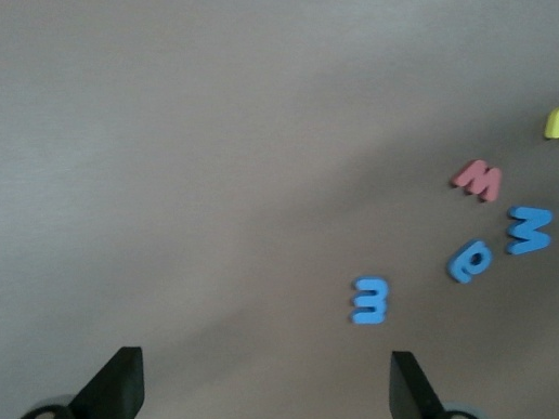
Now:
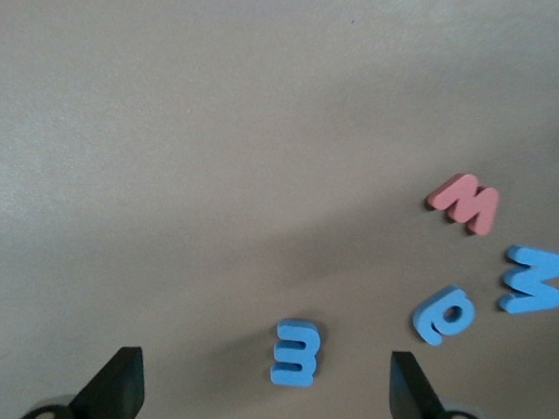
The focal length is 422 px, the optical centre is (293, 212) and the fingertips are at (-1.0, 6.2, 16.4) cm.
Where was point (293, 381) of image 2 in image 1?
[369, 320]
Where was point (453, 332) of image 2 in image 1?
[478, 272]
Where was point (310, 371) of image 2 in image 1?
[382, 311]
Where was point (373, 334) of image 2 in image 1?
[422, 279]
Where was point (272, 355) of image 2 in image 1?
[352, 303]
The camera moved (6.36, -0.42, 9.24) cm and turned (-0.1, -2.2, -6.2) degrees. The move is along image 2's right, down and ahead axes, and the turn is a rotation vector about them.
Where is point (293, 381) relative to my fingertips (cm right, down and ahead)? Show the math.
In image 1: (369, 320)
Lens distortion: small
With the camera's turn undone = (369, 320) rotated by (0.1, 2.2, 6.2) degrees = (374, 328)
Disparity in x = 374 − 293 = 81 px
Pixels from centre = 374 − 293 = 81 px
Depth = (focal length × move right − pixels from centre × move ahead) ÷ disparity = (422 × 6.36 − 81 × 9.24) ÷ 81 = (2683.92 − 748.44) ÷ 81 = 1935.48 ÷ 81 = 23.9 cm
Right of the camera = (x − centre x) × depth ÷ focal length = (293 − 293) × 23.9 ÷ 422 = 0.0 cm
Down from the camera = (y − centre y) × depth ÷ focal length = (381 − 212) × 23.9 ÷ 422 = 9.6 cm
Offset = (right, down, depth) − fingertips = (0.0, 9.6, 23.9) − (-1.0, 6.2, 16.4) = (1.0, 3.4, 7.5) cm
Between the fingers? no
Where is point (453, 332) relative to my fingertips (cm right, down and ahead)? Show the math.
In image 1: (478, 272)
Lens distortion: small
With the camera's turn undone = (478, 272) rotated by (0.1, 2.2, 6.2) degrees = (490, 293)
Disparity in y = 293 − 332 = -39 px
Pixels from centre = 293 − 212 = 81 px
Depth = (focal length × move down − pixels from centre × move ahead) ÷ disparity = (422 × (-0.42) − 81 × 9.24) ÷ (-39) = (-177.24 − 748.44) ÷ (-39) = -925.68 ÷ (-39) = 23.7 cm
Right of the camera = (x − centre x) × depth ÷ focal length = (453 − 293) × 23.7 ÷ 422 = 9.0 cm
Down from the camera = (y − centre y) × depth ÷ focal length = (332 − 212) × 23.7 ÷ 422 = 6.7 cm
Offset = (right, down, depth) − fingertips = (9.0, 6.7, 23.7) − (-1.0, 6.2, 16.4) = (10.0, 0.5, 7.3) cm
Between the fingers? no
